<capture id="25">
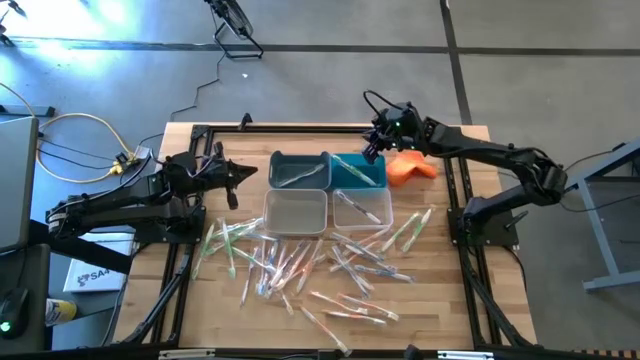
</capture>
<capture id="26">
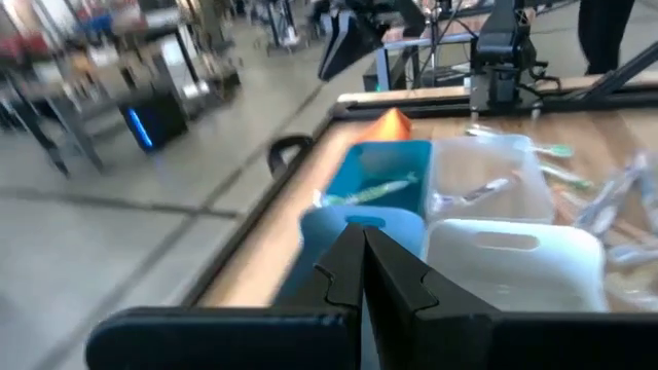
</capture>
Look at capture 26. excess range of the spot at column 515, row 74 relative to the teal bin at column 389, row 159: 0.3 feet
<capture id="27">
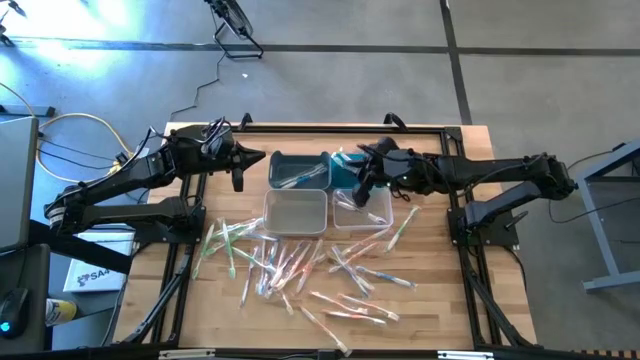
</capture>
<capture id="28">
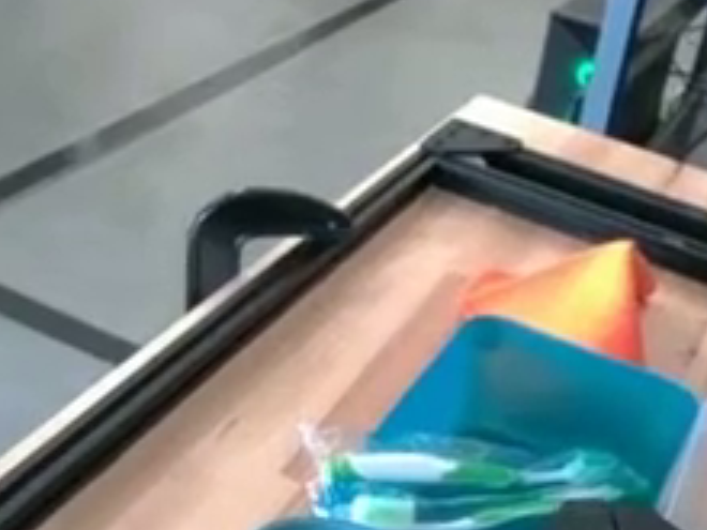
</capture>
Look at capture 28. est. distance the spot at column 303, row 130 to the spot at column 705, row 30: 3.5 feet
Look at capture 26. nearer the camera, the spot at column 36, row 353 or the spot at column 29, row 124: the spot at column 36, row 353
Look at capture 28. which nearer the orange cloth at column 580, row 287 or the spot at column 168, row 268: the orange cloth at column 580, row 287
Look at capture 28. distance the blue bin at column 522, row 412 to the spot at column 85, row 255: 5.9 feet
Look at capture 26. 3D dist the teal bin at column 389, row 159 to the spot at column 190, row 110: 13.0 feet
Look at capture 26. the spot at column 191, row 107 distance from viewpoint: 13.2 feet
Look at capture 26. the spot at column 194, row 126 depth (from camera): 12.2 feet
